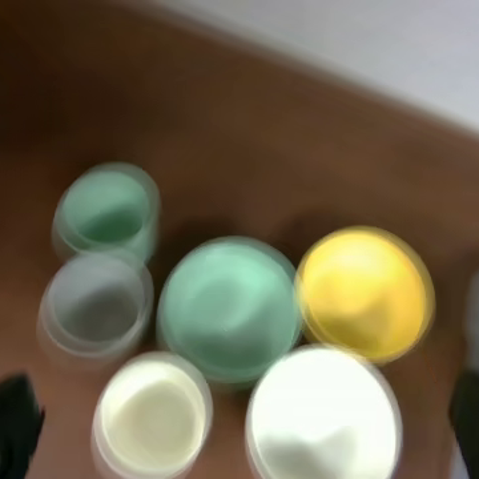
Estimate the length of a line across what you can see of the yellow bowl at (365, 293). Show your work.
Actual size ~ 12.3 cm
Edge pixels: (300, 266), (432, 317)
Apparent size = sqrt((432 - 300)**2 + (317 - 266)**2) = 142 px
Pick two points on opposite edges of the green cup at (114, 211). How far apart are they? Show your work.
Actual size ~ 8.4 cm
Edge pixels: (58, 207), (159, 215)
Apparent size = sqrt((159 - 58)**2 + (215 - 207)**2) = 101 px
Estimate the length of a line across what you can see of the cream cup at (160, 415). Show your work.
Actual size ~ 8.1 cm
Edge pixels: (93, 415), (212, 415)
Apparent size = 212 - 93 = 119 px
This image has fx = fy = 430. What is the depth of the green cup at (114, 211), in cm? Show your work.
Depth = focal length * actual size / apparent size = 430 * 8.4 / 101 = 35.8 cm
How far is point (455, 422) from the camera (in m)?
0.094
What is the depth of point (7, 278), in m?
0.415
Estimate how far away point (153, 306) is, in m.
0.415
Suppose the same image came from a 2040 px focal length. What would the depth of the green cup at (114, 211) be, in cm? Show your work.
Depth = focal length * actual size / apparent size = 2040 * 8.4 / 101 = 169.7 cm
